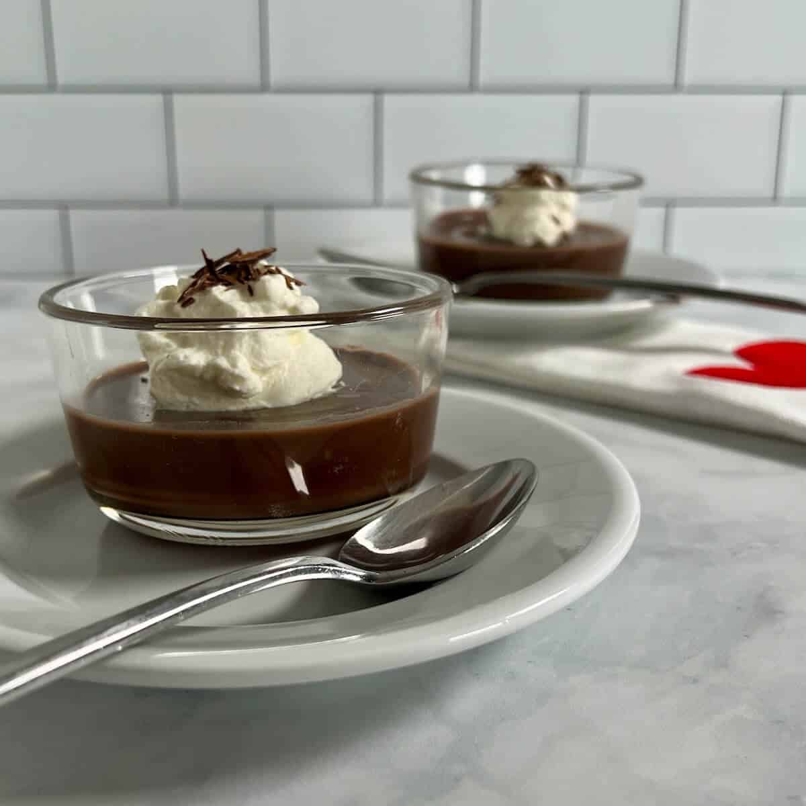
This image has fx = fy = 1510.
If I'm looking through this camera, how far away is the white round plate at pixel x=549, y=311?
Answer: 536mm, roughly.
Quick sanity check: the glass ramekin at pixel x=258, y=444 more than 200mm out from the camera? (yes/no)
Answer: Yes
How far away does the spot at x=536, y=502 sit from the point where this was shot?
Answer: Estimated at 374mm.
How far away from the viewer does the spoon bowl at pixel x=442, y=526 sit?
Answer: About 358mm.
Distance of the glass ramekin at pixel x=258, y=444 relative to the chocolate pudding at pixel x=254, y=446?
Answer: That's roughly 1mm.
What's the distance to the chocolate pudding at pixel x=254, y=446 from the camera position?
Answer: Looks like 352mm.
